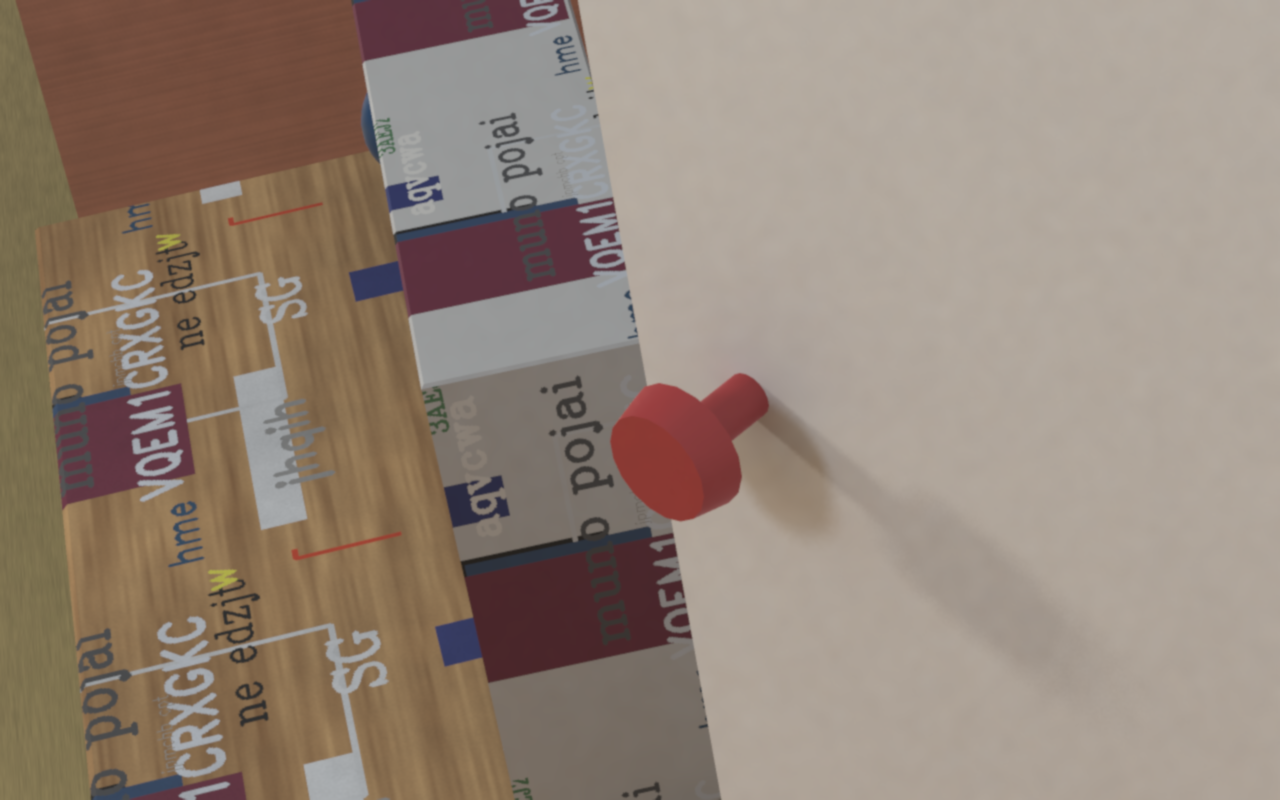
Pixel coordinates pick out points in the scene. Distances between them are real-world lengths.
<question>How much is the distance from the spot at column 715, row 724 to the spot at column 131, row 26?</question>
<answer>0.829 m</answer>
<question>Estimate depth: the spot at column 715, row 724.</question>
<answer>0.740 m</answer>
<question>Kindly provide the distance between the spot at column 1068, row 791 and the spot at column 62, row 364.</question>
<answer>0.528 m</answer>
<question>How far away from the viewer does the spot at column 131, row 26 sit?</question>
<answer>1.497 m</answer>
